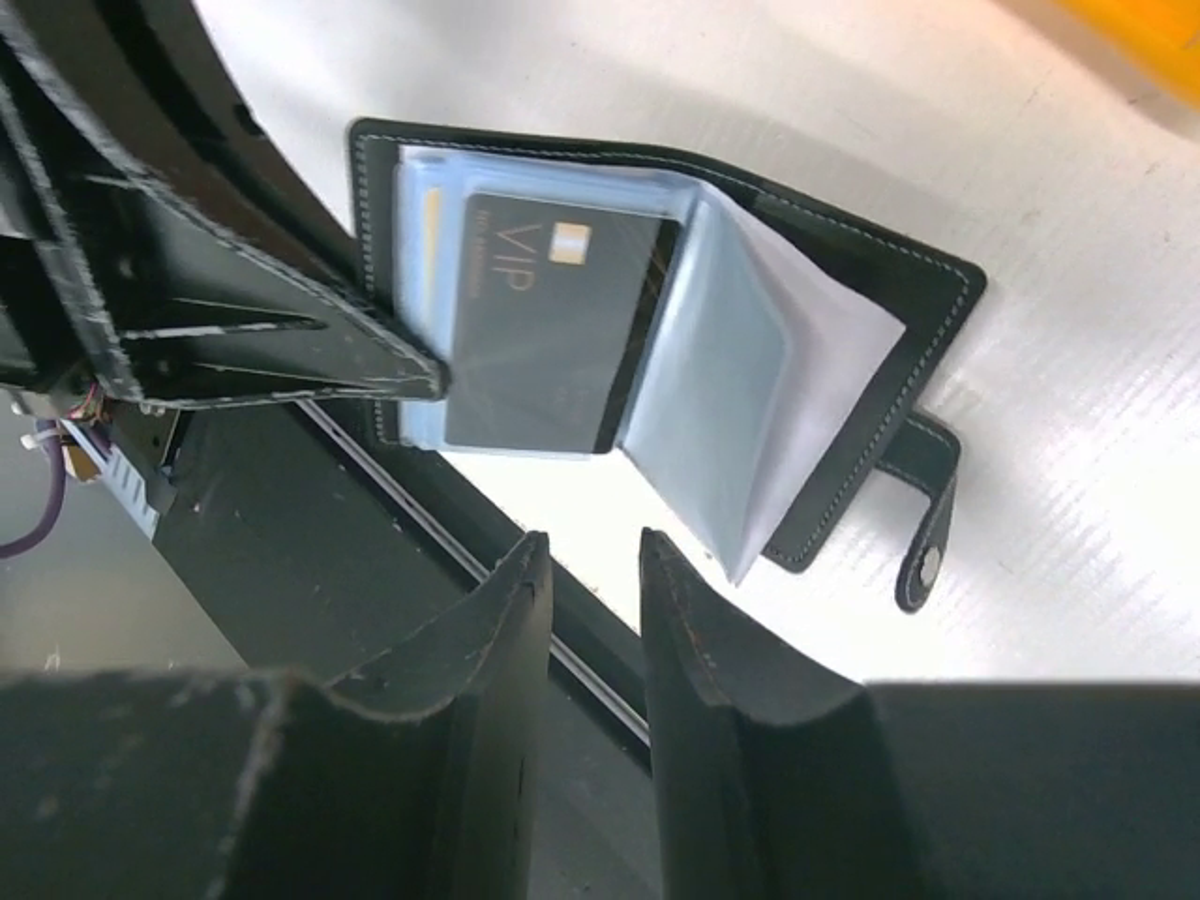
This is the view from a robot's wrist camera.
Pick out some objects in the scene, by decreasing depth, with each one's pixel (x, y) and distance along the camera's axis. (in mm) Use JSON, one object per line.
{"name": "black VIP card", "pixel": [557, 302], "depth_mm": 194}
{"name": "black leather card holder", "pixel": [930, 291], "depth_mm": 185}

